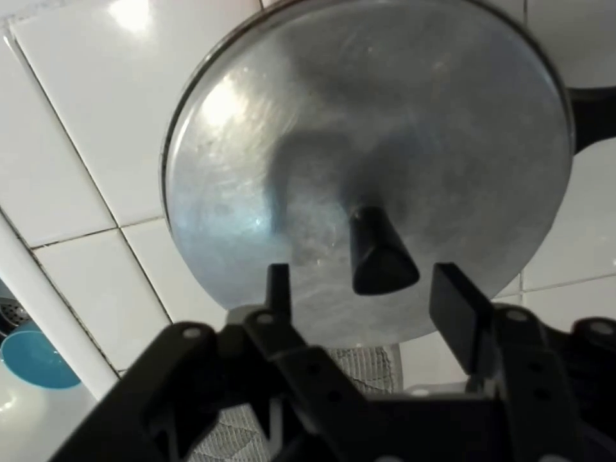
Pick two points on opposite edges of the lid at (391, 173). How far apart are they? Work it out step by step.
Actual size ≈ 14.9 cm
Edges: (163, 173), (570, 173)
Size in the image = 570 − 163 = 407 px
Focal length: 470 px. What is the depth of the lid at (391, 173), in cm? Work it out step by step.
Depth = focal length × actual size / size in the image = 470 × 14.9 / 407 = 17.2 cm
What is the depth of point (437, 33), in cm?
14.6
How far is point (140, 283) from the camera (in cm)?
29.0
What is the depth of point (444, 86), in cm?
15.4
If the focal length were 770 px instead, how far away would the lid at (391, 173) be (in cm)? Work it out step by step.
Depth = focal length × actual size / size in the image = 770 × 14.9 / 407 = 28.2 cm
